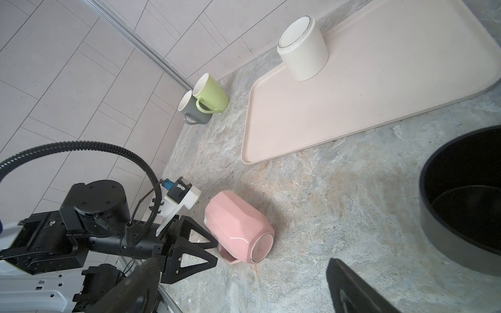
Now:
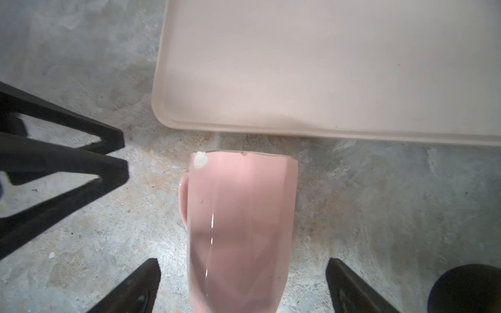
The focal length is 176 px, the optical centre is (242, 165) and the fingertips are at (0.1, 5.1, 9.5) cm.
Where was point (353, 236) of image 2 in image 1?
[354, 191]
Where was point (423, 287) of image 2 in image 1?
[414, 212]
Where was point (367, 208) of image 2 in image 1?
[360, 172]
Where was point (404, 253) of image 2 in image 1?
[393, 192]
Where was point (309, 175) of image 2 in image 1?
[320, 165]
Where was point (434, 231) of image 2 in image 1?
[412, 172]
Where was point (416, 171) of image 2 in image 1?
[388, 141]
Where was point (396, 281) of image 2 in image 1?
[392, 212]
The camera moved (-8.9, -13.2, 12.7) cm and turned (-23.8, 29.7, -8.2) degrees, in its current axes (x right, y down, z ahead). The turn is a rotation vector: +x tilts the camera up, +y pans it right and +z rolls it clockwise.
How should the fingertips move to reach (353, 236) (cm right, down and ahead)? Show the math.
In image 1: (354, 191)
Lens distortion: small
Corrected for the turn = (354, 191) rotated by (23.8, -29.7, 8.2) degrees = (251, 124)
Parallax in y = 124 - 236 = -112 px
Pixels from centre = 124 - 165 = -41 px
Depth = (focal length × move down - pixels from centre × move ahead) / parallax = (176 × (-13.2) - (-41) × 12.7) / (-112) = (-2323.2 - (-520.7)) / (-112) = -1802.5 / (-112) = 16.1 cm
Right of the camera ≈ 10.2 cm
Down from the camera ≈ 6.1 cm
From the fingertips = (right, down, depth) - fingertips = (10.2, 6.1, 16.1) - (0.1, 5.1, 9.5) = (10.1, 1.0, 6.6) cm
Is that point where the fingertips would close? no
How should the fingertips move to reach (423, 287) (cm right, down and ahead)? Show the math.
In image 1: (414, 212)
Lens distortion: small
Corrected for the turn = (414, 212) rotated by (23.8, -29.7, 8.2) degrees = (284, 146)
Parallax in y = 146 - 287 = -141 px
Pixels from centre = 146 - 165 = -19 px
Depth = (focal length × move down - pixels from centre × move ahead) / parallax = (176 × (-13.2) - (-19) × 12.7) / (-141) = (-2323.2 - (-241.3)) / (-141) = -2081.9 / (-141) = 14.8 cm
Right of the camera ≈ 15.3 cm
Down from the camera ≈ 9.6 cm
From the fingertips = (right, down, depth) - fingertips = (15.3, 9.6, 14.8) - (0.1, 5.1, 9.5) = (15.2, 4.5, 5.3) cm
Is that point where the fingertips would close? no
